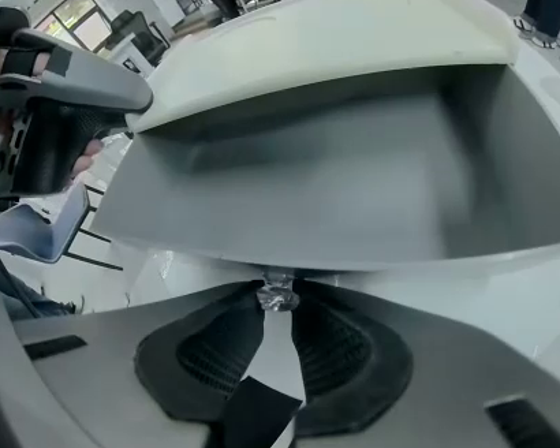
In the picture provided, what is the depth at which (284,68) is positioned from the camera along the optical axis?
85 millimetres

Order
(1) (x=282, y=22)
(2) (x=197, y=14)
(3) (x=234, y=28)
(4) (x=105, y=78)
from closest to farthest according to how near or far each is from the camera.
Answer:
(4) (x=105, y=78), (1) (x=282, y=22), (3) (x=234, y=28), (2) (x=197, y=14)

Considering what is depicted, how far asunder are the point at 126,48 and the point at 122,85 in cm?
90.3

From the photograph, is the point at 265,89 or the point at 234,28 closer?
the point at 265,89

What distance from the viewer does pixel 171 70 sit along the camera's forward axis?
0.136 meters

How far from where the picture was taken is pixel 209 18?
2440 mm

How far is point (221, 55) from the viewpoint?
11.5 centimetres

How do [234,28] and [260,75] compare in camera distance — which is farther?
[234,28]

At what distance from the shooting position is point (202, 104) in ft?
0.335

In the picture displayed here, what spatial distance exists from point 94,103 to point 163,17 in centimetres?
631.0

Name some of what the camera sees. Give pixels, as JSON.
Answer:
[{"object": "drawer", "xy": [357, 187]}, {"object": "small clear knob", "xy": [276, 292]}]

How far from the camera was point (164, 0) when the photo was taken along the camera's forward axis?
2786 mm

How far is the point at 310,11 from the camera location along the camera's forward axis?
0.336 ft

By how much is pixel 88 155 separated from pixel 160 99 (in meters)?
0.076

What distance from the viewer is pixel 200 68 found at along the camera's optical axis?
118 millimetres

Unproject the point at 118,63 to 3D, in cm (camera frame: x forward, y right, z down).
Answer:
(54.2, -67.1, -61.5)

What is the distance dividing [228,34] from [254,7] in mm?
3784

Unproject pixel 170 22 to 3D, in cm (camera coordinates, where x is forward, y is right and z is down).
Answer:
(322.3, -281.0, -484.7)
